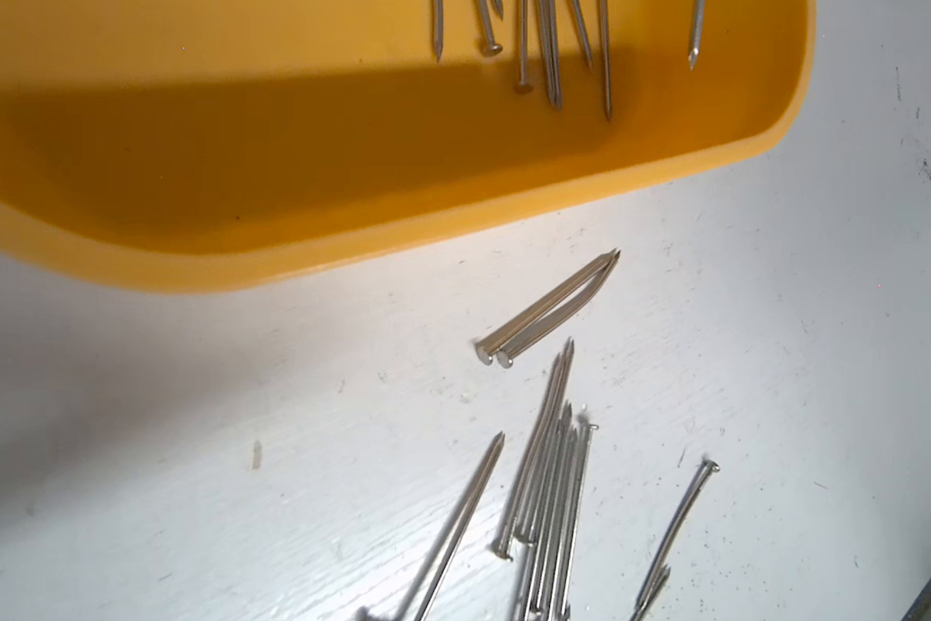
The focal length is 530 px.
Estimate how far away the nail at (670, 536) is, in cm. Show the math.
Real size ≈ 7.2 cm
Endpoints: (636, 601), (712, 461)
Size in pixels = √((712 − 636)² + (601 − 461)²) = 159 px
Distance = focal length × real size ÷ size in pixels = 530 × 7.2 ÷ 159 = 24.0 cm
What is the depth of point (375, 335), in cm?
16.7
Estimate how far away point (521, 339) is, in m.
0.196
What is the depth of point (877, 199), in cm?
34.3
